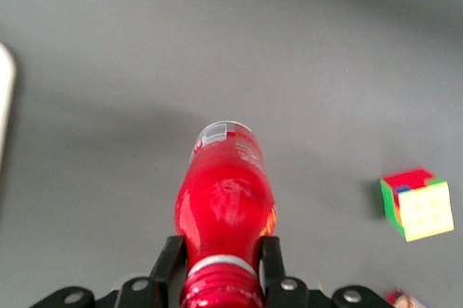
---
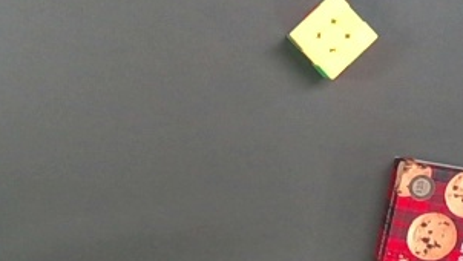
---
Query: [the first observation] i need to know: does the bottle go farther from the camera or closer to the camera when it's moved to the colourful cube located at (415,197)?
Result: farther
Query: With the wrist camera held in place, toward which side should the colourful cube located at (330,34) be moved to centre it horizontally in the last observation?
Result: left
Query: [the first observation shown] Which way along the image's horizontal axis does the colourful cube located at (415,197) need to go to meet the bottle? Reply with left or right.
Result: left
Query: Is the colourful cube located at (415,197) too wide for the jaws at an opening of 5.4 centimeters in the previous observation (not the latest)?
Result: yep
